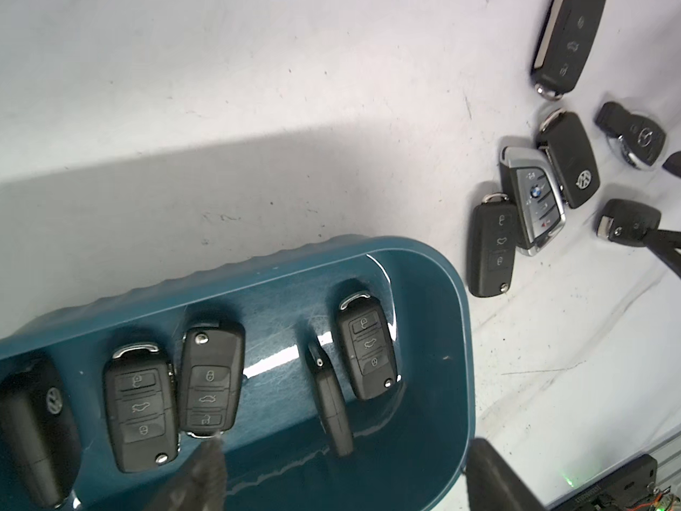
Should a rope on the car key located at column 136, row 372 be pulled rightwards to centre it in the frame? Yes.
If the next step is backing off from the car key located at column 136, row 372, which way, left or right in the camera image, should the gripper head? Right.
